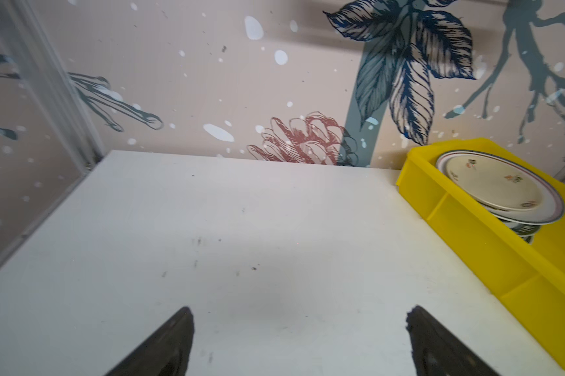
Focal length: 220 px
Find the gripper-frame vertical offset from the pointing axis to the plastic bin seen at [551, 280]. 0.124 metres down
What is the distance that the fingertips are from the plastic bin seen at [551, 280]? 0.358 metres
